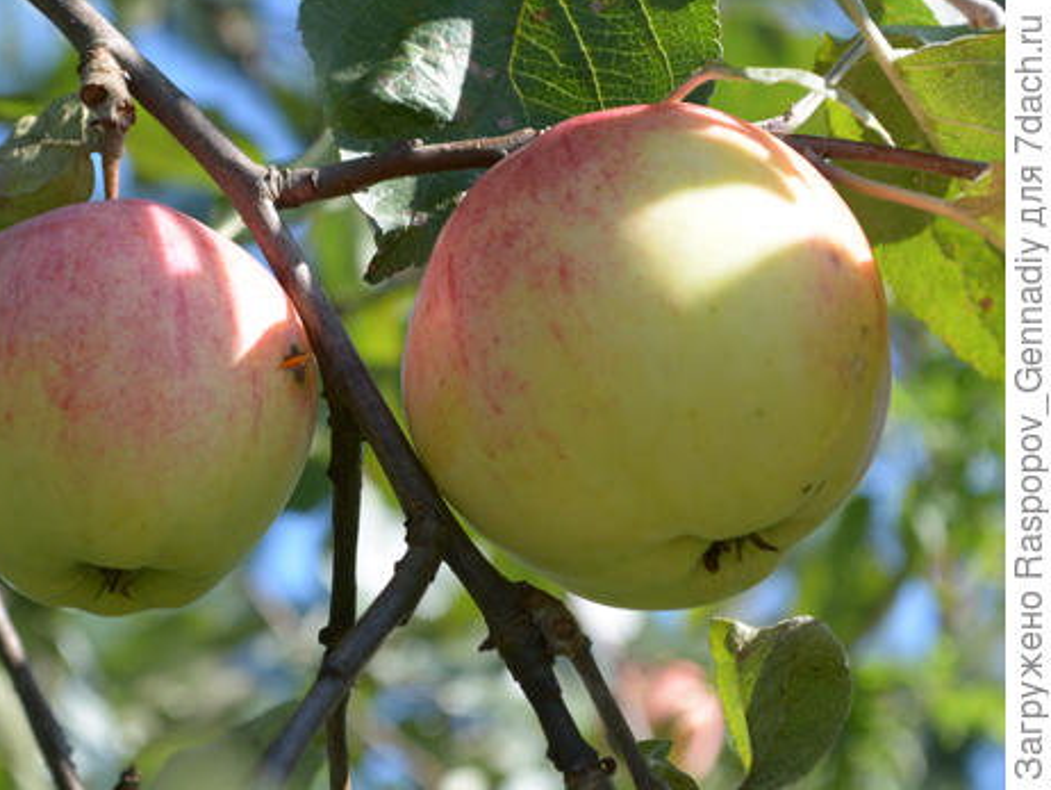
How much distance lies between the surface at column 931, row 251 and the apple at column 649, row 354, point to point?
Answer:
Roughly 112 millimeters
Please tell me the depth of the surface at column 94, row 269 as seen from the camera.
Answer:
Roughly 352 millimeters
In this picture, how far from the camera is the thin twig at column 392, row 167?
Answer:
Roughly 378 millimeters
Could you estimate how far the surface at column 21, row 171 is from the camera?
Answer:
Roughly 381 millimeters
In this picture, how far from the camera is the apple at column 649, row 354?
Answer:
Roughly 333 millimeters
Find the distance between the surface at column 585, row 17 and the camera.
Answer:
Roughly 403 millimeters
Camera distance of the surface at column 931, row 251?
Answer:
Roughly 426 millimeters
